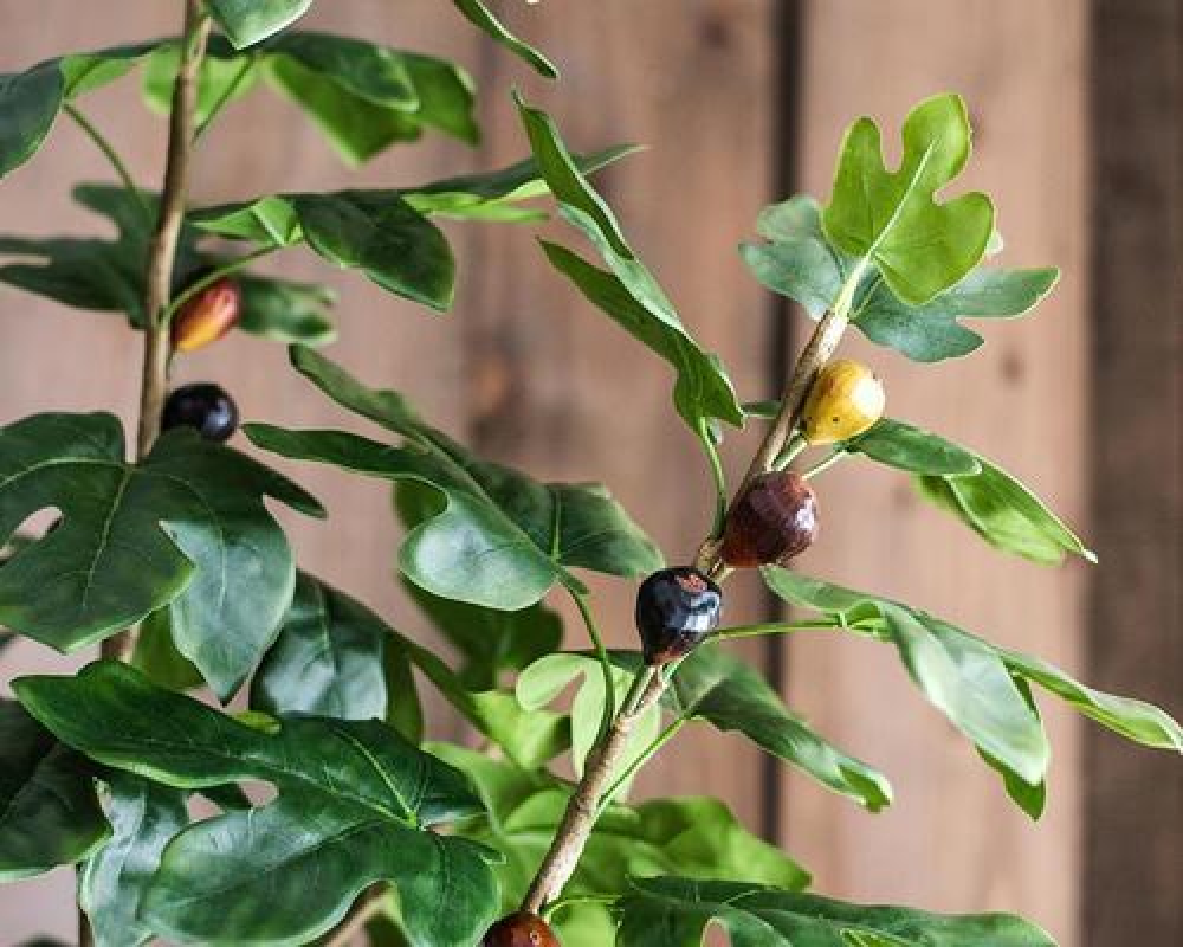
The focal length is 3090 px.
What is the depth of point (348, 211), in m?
1.149
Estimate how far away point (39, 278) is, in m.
1.304
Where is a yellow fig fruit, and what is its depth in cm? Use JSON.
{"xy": [843, 403], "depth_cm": 105.3}
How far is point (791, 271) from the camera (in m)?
1.115
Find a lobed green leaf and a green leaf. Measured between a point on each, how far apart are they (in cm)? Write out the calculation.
Lobed green leaf: pixel (909, 202), depth ≈ 104.8 cm
Green leaf: pixel (474, 505), depth ≈ 106.1 cm
Difference across the image ≈ 18.1 cm
Depth difference = 106.1 − 104.8 = 1.3 cm
Straight-line distance = √(difference across the image² + depth difference²) = √(18.1² + 1.3²) = 18.1 cm
